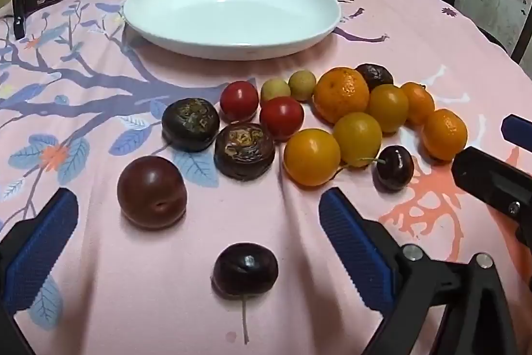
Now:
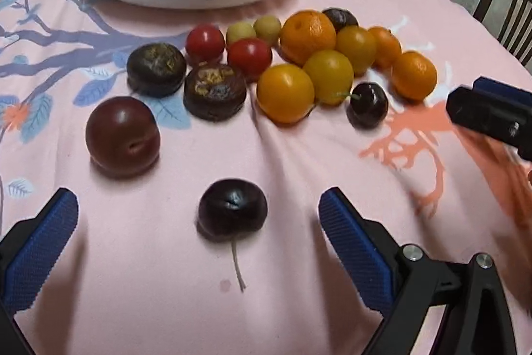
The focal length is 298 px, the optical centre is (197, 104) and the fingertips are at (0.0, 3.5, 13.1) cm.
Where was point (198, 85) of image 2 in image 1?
[228, 146]
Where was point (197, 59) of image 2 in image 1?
[230, 117]
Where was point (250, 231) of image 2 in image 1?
[259, 292]
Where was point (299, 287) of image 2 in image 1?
[299, 343]
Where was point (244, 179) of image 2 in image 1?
[259, 244]
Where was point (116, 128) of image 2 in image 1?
[145, 188]
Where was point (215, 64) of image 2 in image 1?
[246, 124]
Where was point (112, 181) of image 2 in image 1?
[138, 231]
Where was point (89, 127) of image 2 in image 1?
[121, 182]
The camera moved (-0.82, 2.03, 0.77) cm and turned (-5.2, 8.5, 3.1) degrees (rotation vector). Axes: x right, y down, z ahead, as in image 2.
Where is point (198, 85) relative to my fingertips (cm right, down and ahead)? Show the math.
In image 1: (228, 146)
Lens distortion: small
Without the rotation = (228, 146) rotated by (5.2, -8.5, -3.1) degrees = (185, 118)
Disparity in y = 118 - 85 = 33 px
Pixels from centre = 118 - 104 = 14 px
Depth = (focal length * move down - pixels from centre * move ahead) / disparity = (298 * 2.03 - 14 * 0.77) / 33 = (604.94 - 10.78) / 33 = 594.16 / 33 = 18.0 cm
Right of the camera = (x - centre x) * depth / focal length = (198 - 197) * 18.0 / 298 = 0.1 cm
Down from the camera = (y - centre y) * depth / focal length = (85 - 104) * 18.0 / 298 = -1.1 cm
From the fingertips = (right, down, depth) - fingertips = (0.1, -1.1, 18.0) - (0.0, 3.5, 13.1) = (0.1, -4.6, 4.9) cm
Would closing now pinch that exact spot? no
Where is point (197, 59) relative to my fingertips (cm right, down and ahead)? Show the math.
In image 1: (230, 117)
Lens distortion: small
Without the rotation = (230, 117) rotated by (5.2, -8.5, -3.1) degrees = (186, 89)
Disparity in y = 89 - 59 = 30 px
Pixels from centre = 89 - 104 = -15 px
Depth = (focal length * move down - pixels from centre * move ahead) / disparity = (298 * 2.03 - (-15) * 0.77) / 30 = (604.94 - (-11.55)) / 30 = 616.49 / 30 = 20.5 cm
Right of the camera = (x - centre x) * depth / focal length = (197 - 197) * 20.5 / 298 = 0.0 cm
Down from the camera = (y - centre y) * depth / focal length = (59 - 104) * 20.5 / 298 = -3.1 cm
From the fingertips = (right, down, depth) - fingertips = (0.0, -3.1, 20.5) - (0.0, 3.5, 13.1) = (0.0, -6.6, 7.4) cm
Would closing now pinch that exact spot? no
